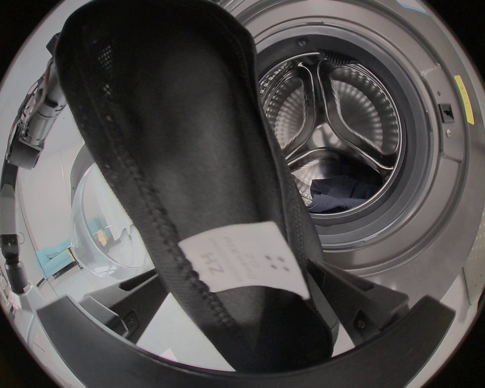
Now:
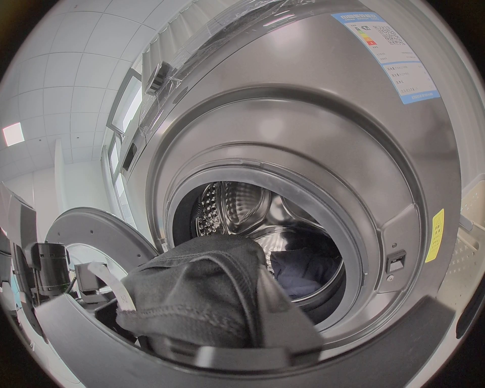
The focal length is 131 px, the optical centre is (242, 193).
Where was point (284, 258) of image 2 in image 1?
[327, 183]
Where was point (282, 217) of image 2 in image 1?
[322, 143]
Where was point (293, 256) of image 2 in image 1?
[337, 180]
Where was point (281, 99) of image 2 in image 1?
out of view
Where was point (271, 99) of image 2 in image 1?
out of view
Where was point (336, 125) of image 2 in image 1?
out of view
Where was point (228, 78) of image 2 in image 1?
out of view
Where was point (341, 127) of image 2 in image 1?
out of view
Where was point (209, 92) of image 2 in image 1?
out of view
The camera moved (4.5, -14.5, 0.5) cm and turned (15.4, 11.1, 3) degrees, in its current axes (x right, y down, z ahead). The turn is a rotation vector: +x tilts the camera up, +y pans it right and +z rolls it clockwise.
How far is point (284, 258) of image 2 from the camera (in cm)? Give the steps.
In image 1: (327, 183)
Lens distortion: too large to triangulate
Depth: about 36.6 cm
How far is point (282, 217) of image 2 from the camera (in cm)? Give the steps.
In image 1: (322, 143)
Lens distortion: too large to triangulate
Depth: about 41.5 cm
